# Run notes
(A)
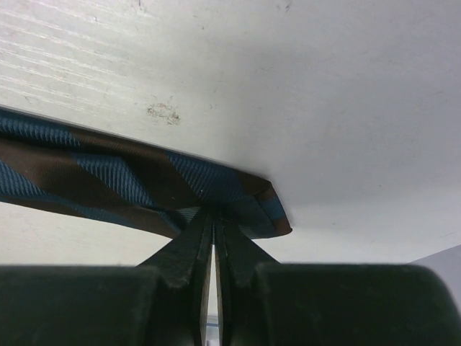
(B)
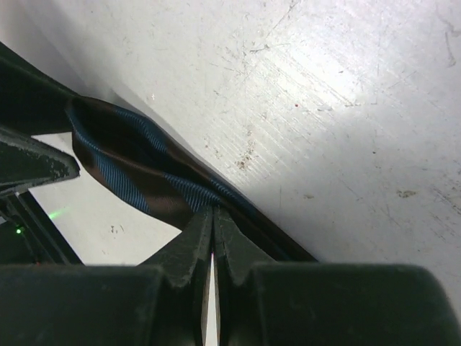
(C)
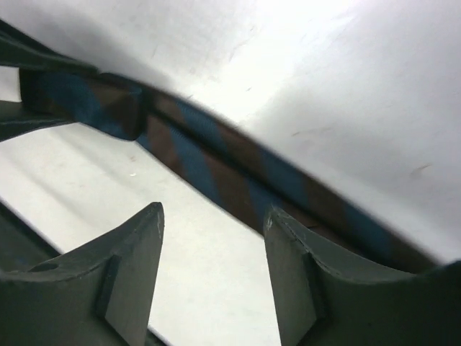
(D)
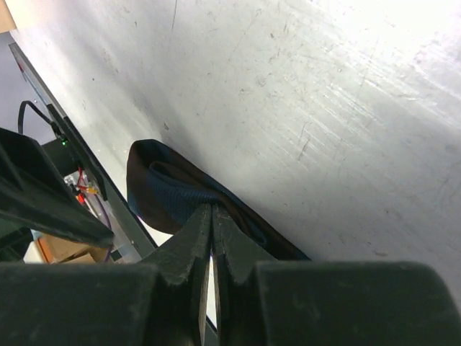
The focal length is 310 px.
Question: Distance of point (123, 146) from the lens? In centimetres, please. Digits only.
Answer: 26

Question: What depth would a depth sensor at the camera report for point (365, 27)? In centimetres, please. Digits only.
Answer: 6

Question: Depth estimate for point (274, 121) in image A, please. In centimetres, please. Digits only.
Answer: 10

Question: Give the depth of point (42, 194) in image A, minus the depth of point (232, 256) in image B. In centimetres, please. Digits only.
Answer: 4

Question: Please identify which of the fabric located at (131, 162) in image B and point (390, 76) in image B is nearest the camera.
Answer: point (390, 76) in image B

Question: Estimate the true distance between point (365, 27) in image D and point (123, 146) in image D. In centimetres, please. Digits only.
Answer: 23

